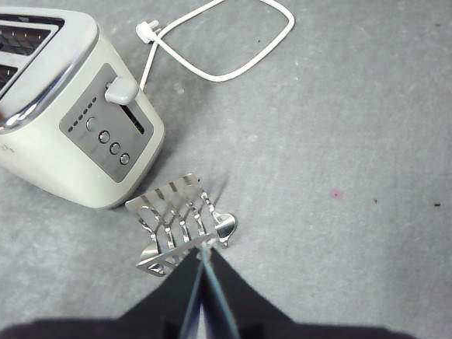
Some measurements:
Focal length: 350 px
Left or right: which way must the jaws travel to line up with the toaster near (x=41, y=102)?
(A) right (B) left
B
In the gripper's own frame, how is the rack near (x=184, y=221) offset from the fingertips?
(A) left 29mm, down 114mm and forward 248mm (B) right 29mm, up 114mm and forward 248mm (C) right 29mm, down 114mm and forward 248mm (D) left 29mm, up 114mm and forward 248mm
A
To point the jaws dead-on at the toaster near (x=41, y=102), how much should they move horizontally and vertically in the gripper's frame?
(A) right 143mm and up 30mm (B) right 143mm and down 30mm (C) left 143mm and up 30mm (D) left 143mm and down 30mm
C
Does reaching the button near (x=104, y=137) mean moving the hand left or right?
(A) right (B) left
B
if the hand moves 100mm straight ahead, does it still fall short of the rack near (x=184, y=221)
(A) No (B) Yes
B
